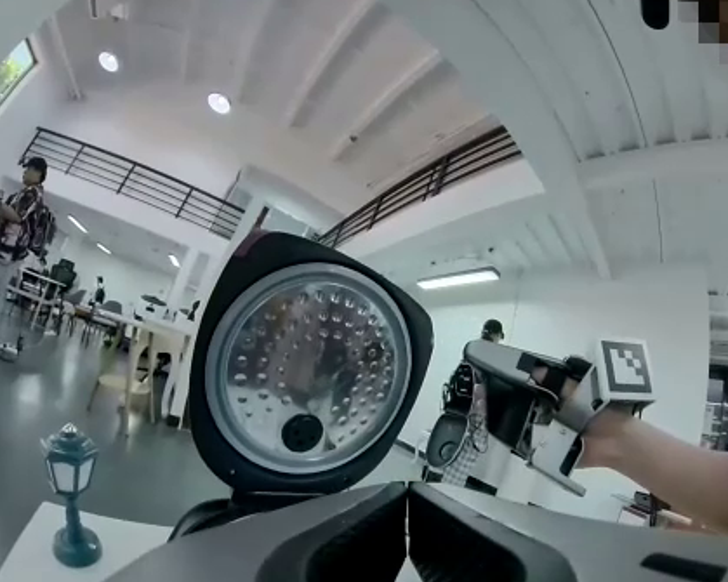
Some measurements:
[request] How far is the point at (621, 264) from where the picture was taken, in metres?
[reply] The depth is 1.939 m.
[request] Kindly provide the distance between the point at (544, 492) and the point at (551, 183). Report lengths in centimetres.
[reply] Roughly 253.2 cm.
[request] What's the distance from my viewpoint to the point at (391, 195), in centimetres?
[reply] 416.3 cm, roughly.
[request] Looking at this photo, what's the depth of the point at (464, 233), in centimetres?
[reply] Its depth is about 244.7 cm.
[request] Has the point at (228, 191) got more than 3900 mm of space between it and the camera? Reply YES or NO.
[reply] YES
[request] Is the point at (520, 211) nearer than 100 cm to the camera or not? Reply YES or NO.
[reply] NO
